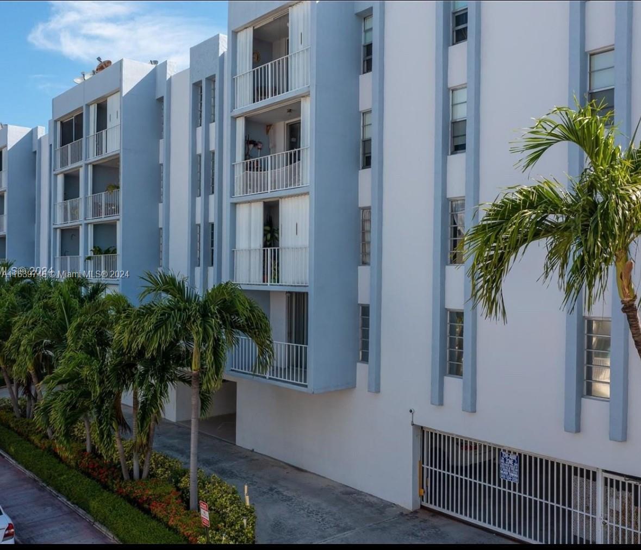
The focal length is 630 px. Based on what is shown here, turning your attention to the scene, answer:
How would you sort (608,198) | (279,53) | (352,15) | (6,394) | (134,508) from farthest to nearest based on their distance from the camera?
(6,394)
(279,53)
(352,15)
(134,508)
(608,198)

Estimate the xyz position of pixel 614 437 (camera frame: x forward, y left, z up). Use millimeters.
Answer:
(11453, -5359, -2962)

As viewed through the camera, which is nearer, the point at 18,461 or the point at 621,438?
the point at 621,438

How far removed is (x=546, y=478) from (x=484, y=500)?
151 cm

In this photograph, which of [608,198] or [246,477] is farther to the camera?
[246,477]

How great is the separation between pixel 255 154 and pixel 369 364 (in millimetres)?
7710

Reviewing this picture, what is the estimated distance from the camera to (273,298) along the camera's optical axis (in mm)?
19531

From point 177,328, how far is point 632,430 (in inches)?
344

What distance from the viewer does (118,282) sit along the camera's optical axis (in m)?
24.7

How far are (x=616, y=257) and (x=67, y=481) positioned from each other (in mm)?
13966

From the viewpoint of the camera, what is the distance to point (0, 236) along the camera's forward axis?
36.8 meters

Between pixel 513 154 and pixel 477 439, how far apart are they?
20.5ft

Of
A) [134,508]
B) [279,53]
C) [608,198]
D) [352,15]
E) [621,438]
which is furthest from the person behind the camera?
[279,53]

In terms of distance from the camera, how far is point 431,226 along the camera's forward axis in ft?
48.3

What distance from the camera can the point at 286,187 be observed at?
17281 mm

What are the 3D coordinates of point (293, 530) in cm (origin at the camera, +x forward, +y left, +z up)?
(1412, 61, -574)

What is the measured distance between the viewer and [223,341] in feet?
42.1

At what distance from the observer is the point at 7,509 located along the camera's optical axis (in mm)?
15539

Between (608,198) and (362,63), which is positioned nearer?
(608,198)

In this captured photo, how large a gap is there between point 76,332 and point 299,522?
6976 millimetres

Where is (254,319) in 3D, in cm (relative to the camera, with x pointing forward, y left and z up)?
(1309, 138, -94)

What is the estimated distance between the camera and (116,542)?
13.4 m

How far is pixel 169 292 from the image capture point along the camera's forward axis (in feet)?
42.5
